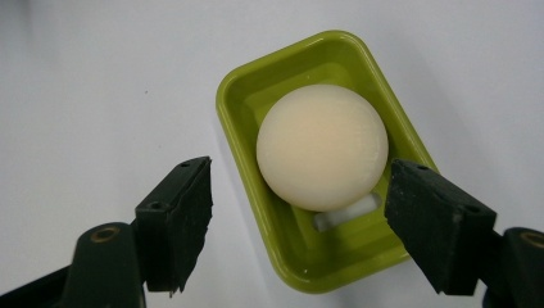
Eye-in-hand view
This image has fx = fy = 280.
- Depth to the cream soap ball at (x=322, y=139), please.
- 135 mm
- Before I pick it up, is the cream soap ball at (x=322, y=139) wider than 120 mm? (Y/N)
- N
- the green dish at (x=320, y=259), width
- 92 mm
- Estimate how far from the lens the green dish at (x=320, y=259) is.
- 147 mm
